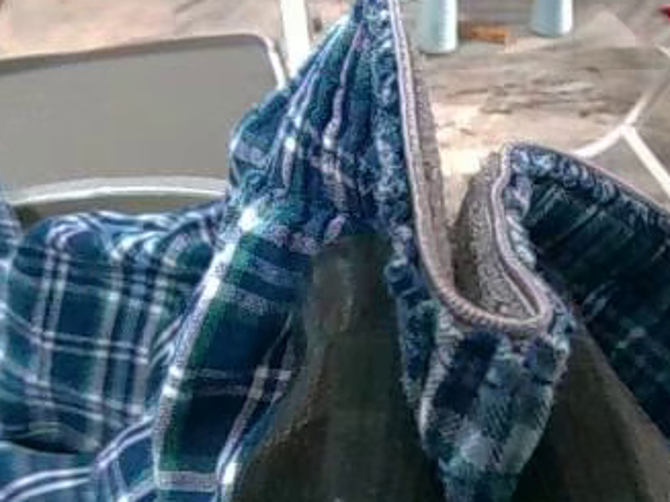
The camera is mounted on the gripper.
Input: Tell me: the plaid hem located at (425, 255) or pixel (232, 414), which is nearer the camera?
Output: Looks like the plaid hem located at (425, 255).
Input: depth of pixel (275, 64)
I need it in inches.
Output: 32.1in or so.
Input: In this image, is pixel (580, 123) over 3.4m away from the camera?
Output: no
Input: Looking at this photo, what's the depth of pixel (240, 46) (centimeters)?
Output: Looks like 85.5cm.
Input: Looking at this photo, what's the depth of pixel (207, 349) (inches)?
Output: The depth is 4.2in.
